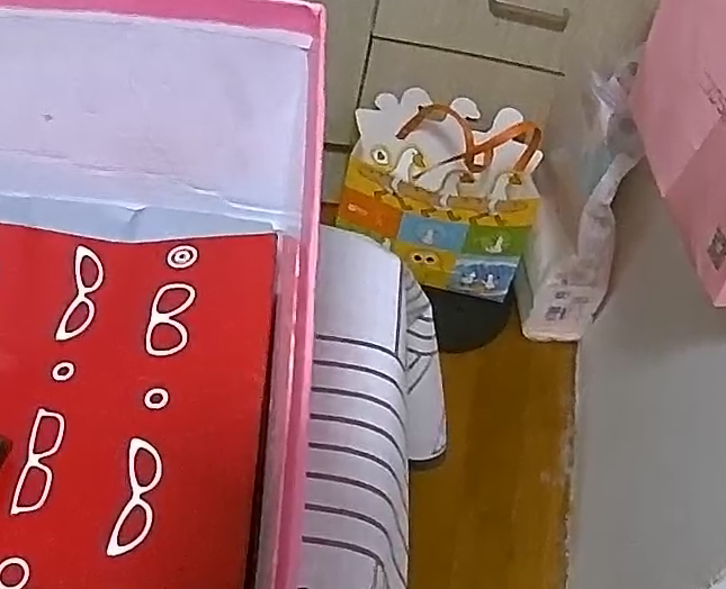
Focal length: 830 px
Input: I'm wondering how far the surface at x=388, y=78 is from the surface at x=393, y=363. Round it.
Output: Just about 86 cm.
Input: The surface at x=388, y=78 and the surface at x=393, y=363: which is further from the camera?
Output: The surface at x=388, y=78 is the more distant one.
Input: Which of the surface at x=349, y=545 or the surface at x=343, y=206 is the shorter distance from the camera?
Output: The surface at x=349, y=545 is the nearer one.
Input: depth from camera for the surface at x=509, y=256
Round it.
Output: Maybe 116 cm.
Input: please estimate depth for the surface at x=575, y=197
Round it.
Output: I'd say 104 cm.
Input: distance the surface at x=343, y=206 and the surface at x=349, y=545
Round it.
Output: They're about 89 cm apart.
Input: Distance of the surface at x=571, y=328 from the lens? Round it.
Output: Around 121 cm.
